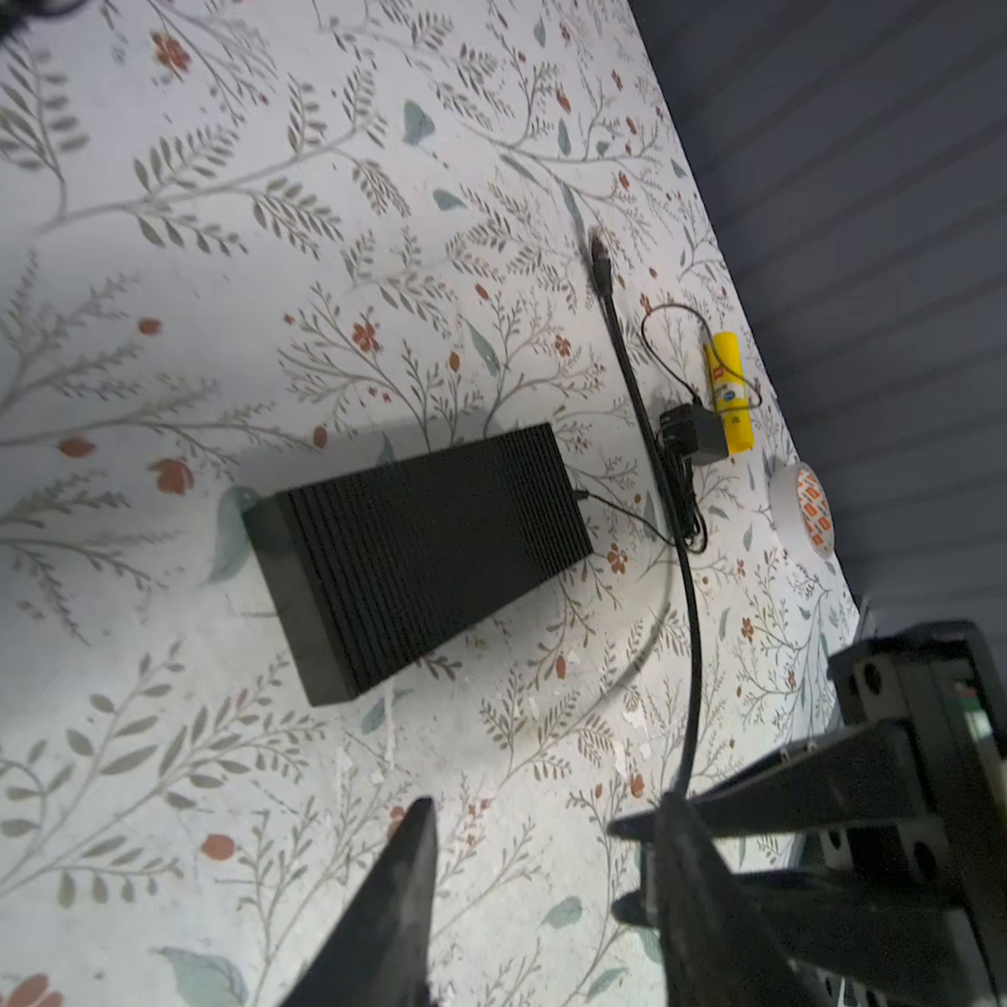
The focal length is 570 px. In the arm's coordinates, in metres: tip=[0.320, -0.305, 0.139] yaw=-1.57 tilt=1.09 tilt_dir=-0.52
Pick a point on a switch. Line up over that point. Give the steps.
Switch: at (420, 567)
Spot straight below the gripper: (259, 805)
Offset right in the picture ~ 0.034 m
Offset up in the picture ~ 0.074 m
Picture right, in the arm's axes = (cos(yaw), sin(yaw)) = (cos(-1.57), sin(-1.57)) = (0.001, -1.000)
Picture up, in the arm's axes = (-sin(yaw), cos(yaw)) = (1.000, 0.001)
Move = offset right * picture right + offset up * picture up = 0.034 * (0.001, -1.000) + 0.074 * (1.000, 0.001) = (0.074, -0.034) m
Target = tip + move = (0.320, -0.305) + (0.074, -0.034) = (0.394, -0.339) m
Distance to move = sqrt(0.074**2 + (-0.034)**2) = 0.081 m
Lined up before moving (within 0.02 m)? 0.081 >= 0.02, so no
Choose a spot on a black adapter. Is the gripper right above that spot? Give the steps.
Black adapter: at (691, 437)
Spot straight below the gripper: (259, 805)
Offset right in the picture ~ 0.241 m
Offset up in the picture ~ 0.208 m
Picture right, in the arm's axes = (cos(yaw), sin(yaw)) = (cos(-1.57), sin(-1.57)) = (0.001, -1.000)
Picture up, in the arm's axes = (-sin(yaw), cos(yaw)) = (1.000, 0.001)
Move = offset right * picture right + offset up * picture up = 0.241 * (0.001, -1.000) + 0.208 * (1.000, 0.001) = (0.208, -0.241) m
Target = tip + move = (0.320, -0.305) + (0.208, -0.241) = (0.528, -0.546) m
Distance to move = sqrt(0.208**2 + (-0.241)**2) = 0.318 m
Lined up (within 0.02 m)? 0.318 >= 0.02, so no
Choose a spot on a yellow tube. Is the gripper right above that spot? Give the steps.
Yellow tube: at (728, 393)
Spot straight below the gripper: (259, 805)
Offset right in the picture ~ 0.319 m
Offset up in the picture ~ 0.281 m
Picture right, in the arm's axes = (cos(yaw), sin(yaw)) = (cos(-1.57), sin(-1.57)) = (0.001, -1.000)
Picture up, in the arm's axes = (-sin(yaw), cos(yaw)) = (1.000, 0.001)
Move = offset right * picture right + offset up * picture up = 0.319 * (0.001, -1.000) + 0.281 * (1.000, 0.001) = (0.281, -0.319) m
Target = tip + move = (0.320, -0.305) + (0.281, -0.319) = (0.601, -0.624) m
Distance to move = sqrt(0.281**2 + (-0.319)**2) = 0.425 m
Lined up (within 0.02 m)? 0.425 >= 0.02, so no
